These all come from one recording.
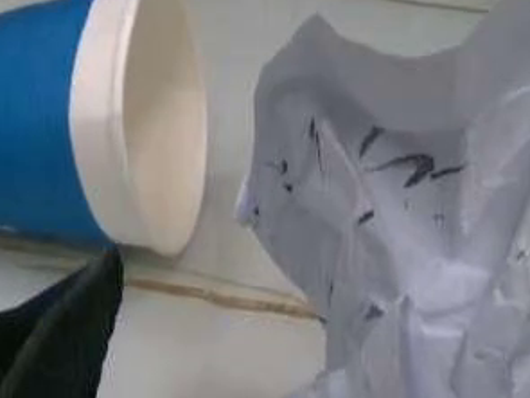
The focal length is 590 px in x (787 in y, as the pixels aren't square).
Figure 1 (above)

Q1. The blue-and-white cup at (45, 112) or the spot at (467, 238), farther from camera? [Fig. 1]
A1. the blue-and-white cup at (45, 112)

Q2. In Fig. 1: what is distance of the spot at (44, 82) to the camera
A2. 21.2 cm

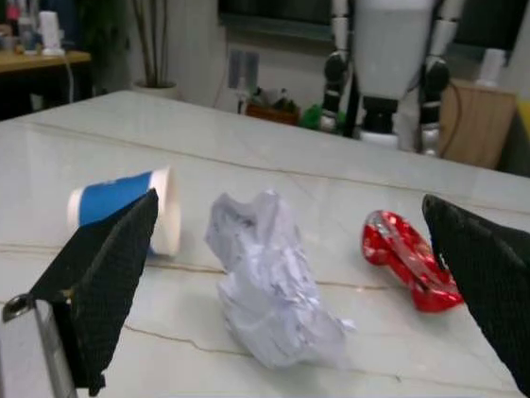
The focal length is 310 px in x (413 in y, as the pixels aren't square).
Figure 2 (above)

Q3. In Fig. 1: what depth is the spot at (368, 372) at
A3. 11.4 cm

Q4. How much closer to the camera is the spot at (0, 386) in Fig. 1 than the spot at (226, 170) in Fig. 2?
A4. 53.2 cm

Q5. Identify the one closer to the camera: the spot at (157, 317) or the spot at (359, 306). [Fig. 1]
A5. the spot at (359, 306)

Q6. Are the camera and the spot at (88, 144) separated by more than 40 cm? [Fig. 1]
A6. no

